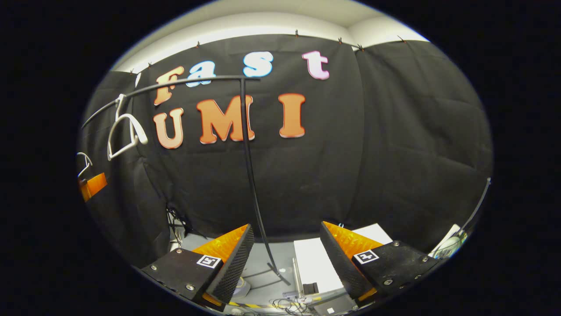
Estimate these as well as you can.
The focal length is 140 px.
At what distance from the camera does the white sheet near <320, 258> appear, in millimeters? 497 millimetres
For this image, determine the depth of the point at <180, 154>. (Unit: millimeters) 872 millimetres
What's the depth of the point at <358, 90> in this frame, in millimeters? 842 millimetres
